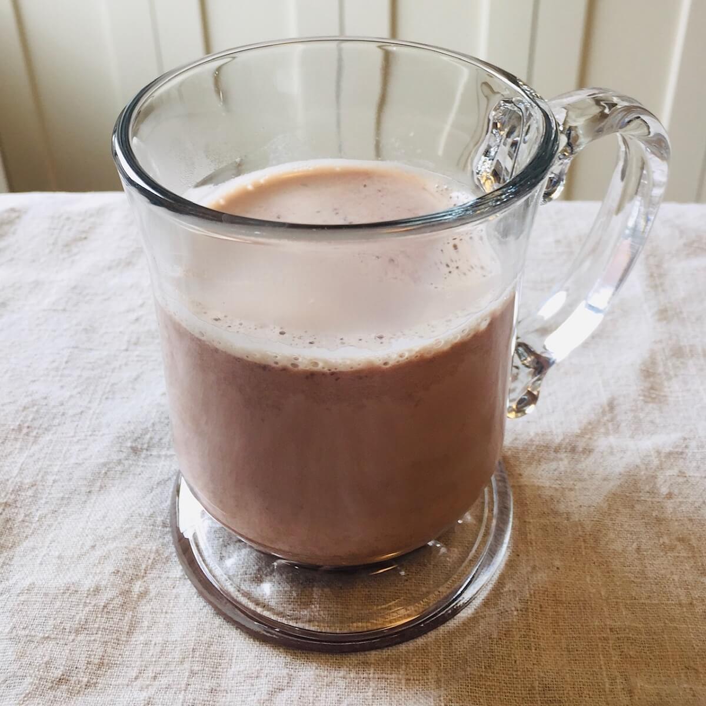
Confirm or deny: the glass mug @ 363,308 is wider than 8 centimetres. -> yep
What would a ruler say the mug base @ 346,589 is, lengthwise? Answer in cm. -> 7.0 centimetres
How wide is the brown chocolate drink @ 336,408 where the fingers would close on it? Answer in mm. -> 70 millimetres
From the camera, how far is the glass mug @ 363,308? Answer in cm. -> 24.8 centimetres
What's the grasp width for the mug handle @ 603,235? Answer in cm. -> 2.6 centimetres
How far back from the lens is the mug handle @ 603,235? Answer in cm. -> 31.2 centimetres
